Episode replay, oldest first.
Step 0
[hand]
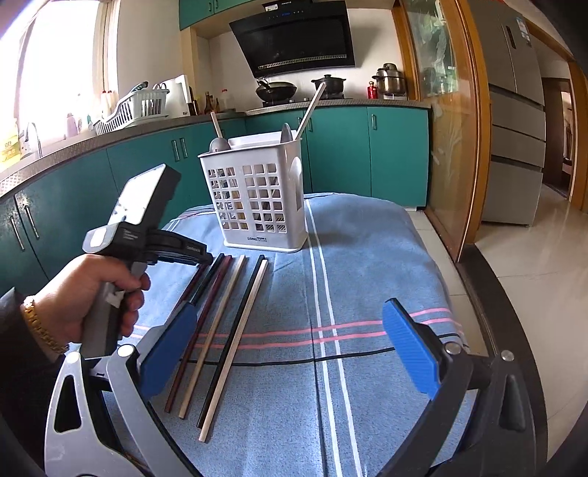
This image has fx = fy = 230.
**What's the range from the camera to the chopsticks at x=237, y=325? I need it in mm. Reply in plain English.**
Somewhere near 221 millimetres.

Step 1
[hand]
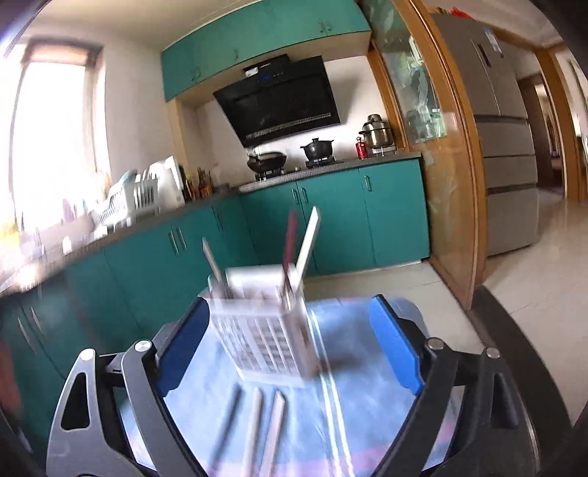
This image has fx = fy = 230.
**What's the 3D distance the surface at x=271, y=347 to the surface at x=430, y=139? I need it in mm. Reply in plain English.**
1325 millimetres

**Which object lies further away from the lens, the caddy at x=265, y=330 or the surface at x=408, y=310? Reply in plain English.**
Looks like the surface at x=408, y=310.

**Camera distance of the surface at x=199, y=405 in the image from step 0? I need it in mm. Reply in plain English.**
Depth: 141 millimetres.

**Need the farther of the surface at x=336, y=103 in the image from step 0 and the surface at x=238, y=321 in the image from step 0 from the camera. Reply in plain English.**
The surface at x=336, y=103 in the image from step 0 sits farther back.

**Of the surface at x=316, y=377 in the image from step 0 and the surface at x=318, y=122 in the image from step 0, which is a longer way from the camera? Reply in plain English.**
That would be the surface at x=318, y=122 in the image from step 0.

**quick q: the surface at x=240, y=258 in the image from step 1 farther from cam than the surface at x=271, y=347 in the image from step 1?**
yep

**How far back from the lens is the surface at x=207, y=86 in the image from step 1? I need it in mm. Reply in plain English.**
About 1537 millimetres from the camera.

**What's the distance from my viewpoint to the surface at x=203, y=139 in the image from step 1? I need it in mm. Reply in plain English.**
I'd estimate 1977 millimetres.

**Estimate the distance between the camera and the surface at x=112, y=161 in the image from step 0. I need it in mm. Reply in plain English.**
I'd say 542 millimetres.

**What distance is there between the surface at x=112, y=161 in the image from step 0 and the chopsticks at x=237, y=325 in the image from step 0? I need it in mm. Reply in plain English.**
Looks like 710 millimetres.

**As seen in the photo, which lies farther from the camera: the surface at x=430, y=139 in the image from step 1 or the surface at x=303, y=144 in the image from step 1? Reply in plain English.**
I think the surface at x=303, y=144 in the image from step 1.

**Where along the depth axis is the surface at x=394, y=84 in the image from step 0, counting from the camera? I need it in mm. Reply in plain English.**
Estimated at 1303 millimetres.

